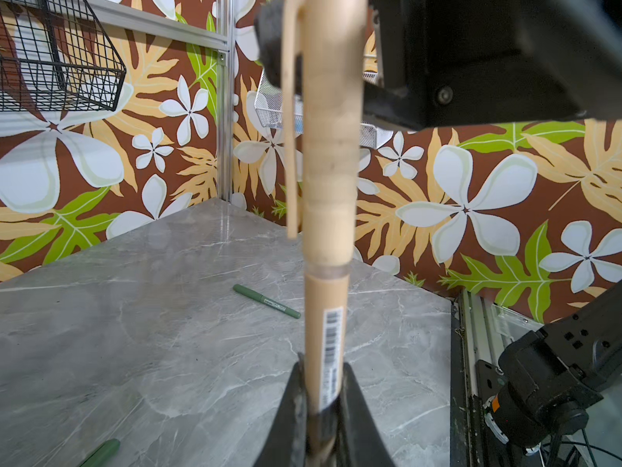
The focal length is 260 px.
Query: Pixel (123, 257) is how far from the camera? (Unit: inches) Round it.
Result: Pixel (123, 257) sits about 21 inches away.
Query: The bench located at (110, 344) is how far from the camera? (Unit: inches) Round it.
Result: The bench located at (110, 344) sits about 15 inches away.
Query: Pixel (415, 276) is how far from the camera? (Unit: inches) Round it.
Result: Pixel (415, 276) sits about 27 inches away.
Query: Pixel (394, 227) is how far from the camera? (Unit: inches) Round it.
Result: Pixel (394, 227) sits about 26 inches away.
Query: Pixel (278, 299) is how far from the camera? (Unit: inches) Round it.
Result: Pixel (278, 299) sits about 20 inches away.
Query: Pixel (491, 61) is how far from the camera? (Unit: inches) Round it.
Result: Pixel (491, 61) sits about 4 inches away.
